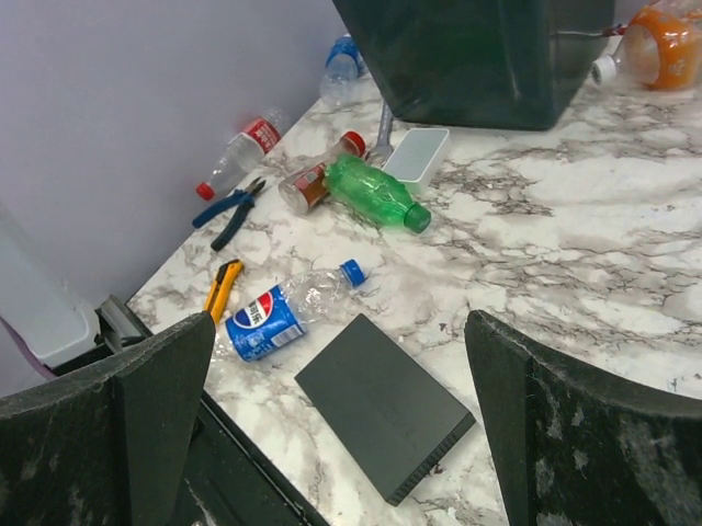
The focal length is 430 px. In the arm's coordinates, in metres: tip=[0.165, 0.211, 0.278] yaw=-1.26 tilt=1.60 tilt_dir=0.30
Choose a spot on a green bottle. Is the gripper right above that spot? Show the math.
Green bottle: at (364, 186)
Spot straight below the gripper: (492, 499)
Offset right in the picture ≈ -0.072 m
Offset up in the picture ≈ 0.352 m
Picture right, in the arm's axes = (cos(yaw), sin(yaw)) = (cos(-1.26), sin(-1.26)) = (0.306, -0.952)
Picture up, in the arm's axes = (-sin(yaw), cos(yaw)) = (0.952, 0.306)
Move = offset right × picture right + offset up × picture up = -0.072 × (0.306, -0.952) + 0.352 × (0.952, 0.306) = (0.313, 0.176) m
Target = tip + move = (0.165, 0.211) + (0.313, 0.176) = (0.478, 0.387) m
Length of the move = √(0.313² + 0.176²) = 0.359 m
Lined up (within 0.02 m)? 0.359 ≥ 0.02, so no
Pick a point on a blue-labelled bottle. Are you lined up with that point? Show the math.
Blue-labelled bottle: at (274, 320)
Spot straight below the gripper: (492, 499)
Offset right in the picture ≈ -0.193 m
Offset up in the picture ≈ 0.194 m
Picture right, in the arm's axes = (cos(yaw), sin(yaw)) = (cos(-1.26), sin(-1.26)) = (0.306, -0.952)
Picture up, in the arm's axes = (-sin(yaw), cos(yaw)) = (0.952, 0.306)
Move = offset right × picture right + offset up × picture up = -0.193 × (0.306, -0.952) + 0.194 × (0.952, 0.306) = (0.126, 0.243) m
Target = tip + move = (0.165, 0.211) + (0.126, 0.243) = (0.291, 0.454) m
Length of the move = √(0.126² + 0.243²) = 0.274 m
Lined up (within 0.02 m)? 0.274 ≥ 0.02, so no
